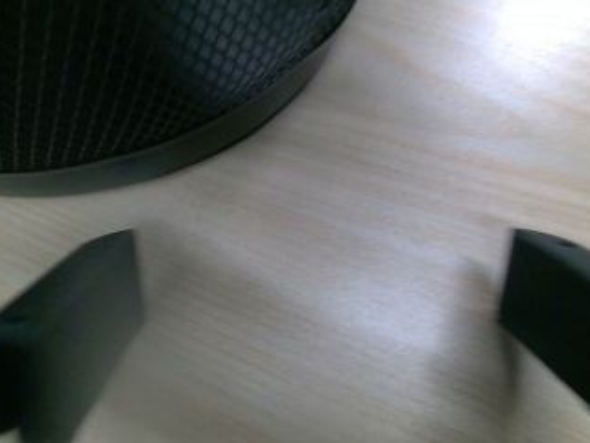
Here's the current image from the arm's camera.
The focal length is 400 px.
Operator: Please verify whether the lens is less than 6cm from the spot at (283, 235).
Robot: No.
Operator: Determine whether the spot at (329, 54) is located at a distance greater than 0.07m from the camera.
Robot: Yes.
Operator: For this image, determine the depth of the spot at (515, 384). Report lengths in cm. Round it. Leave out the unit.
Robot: 10
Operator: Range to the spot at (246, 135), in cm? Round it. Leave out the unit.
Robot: 12
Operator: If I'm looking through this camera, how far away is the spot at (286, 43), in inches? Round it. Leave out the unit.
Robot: 4
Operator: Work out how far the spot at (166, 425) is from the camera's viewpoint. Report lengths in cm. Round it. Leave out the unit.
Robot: 9
